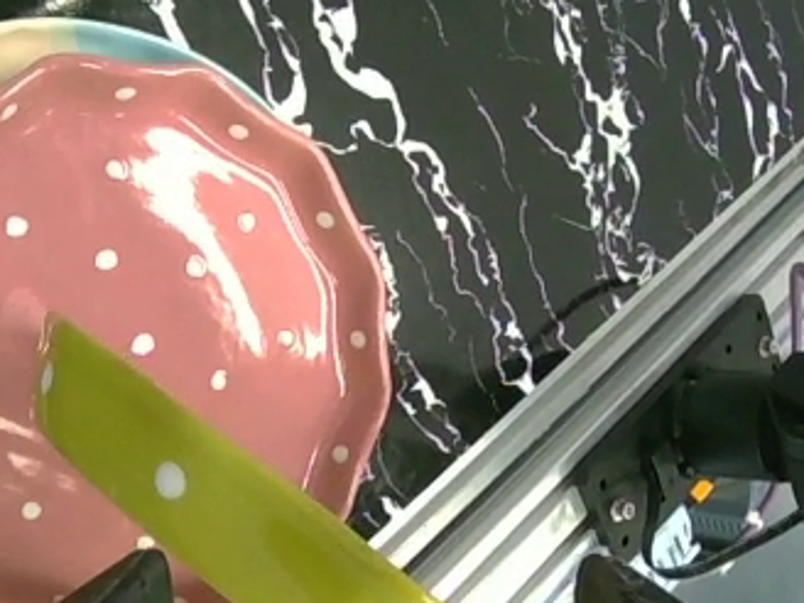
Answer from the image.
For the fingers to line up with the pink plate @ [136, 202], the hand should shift 8.7 cm to the left.
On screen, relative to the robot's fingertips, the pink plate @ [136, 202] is higher.
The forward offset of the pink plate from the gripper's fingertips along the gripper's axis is 19.0 cm.
